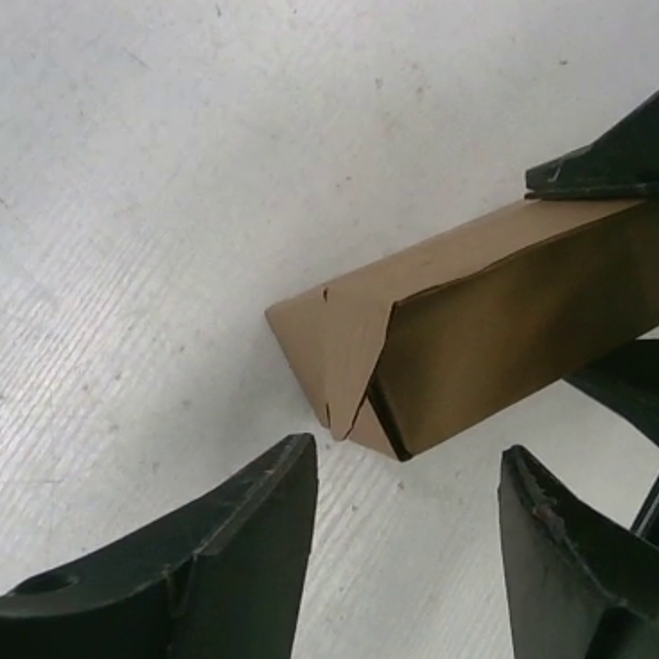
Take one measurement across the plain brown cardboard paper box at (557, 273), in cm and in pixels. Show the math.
Real size ~ 4.8 cm
Opposite edges: (526, 202), (594, 358)
Size in pixels = sqrt((594 - 526)**2 + (358 - 202)**2) = 170 px
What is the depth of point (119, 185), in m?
0.25
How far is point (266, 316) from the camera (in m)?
0.26
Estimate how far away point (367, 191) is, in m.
0.28
